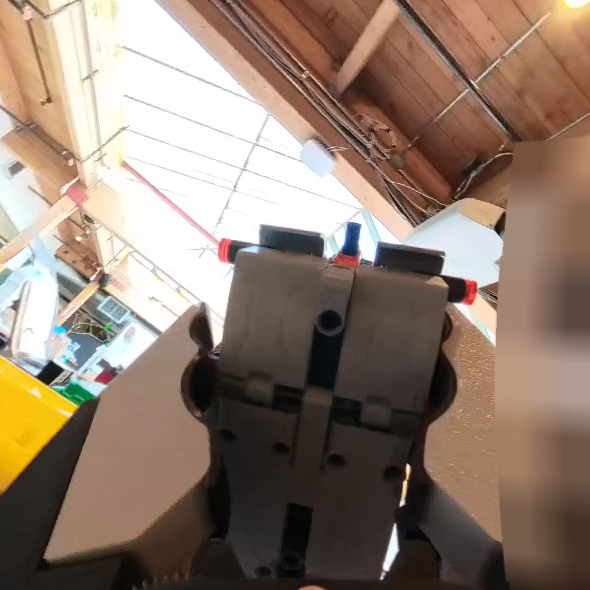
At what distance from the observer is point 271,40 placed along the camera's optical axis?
2781 millimetres

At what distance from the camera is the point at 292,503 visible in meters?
0.102

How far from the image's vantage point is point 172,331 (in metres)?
0.115

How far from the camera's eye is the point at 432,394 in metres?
0.103

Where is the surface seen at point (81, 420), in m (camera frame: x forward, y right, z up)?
(0.085, -0.045, -0.027)

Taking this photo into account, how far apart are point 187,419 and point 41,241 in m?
1.673

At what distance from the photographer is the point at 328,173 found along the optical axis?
9.509 feet

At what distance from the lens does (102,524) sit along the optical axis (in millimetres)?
63

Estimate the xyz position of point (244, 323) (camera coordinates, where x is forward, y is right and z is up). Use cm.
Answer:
(10.6, -1.3, -0.8)

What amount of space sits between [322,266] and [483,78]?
292.1cm

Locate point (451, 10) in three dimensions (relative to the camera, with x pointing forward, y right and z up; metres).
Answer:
(2.327, 0.887, 1.568)

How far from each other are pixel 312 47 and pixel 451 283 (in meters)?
3.282

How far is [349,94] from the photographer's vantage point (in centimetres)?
295.2

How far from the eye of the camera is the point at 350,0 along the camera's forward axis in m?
2.633

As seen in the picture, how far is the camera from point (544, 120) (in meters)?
2.410
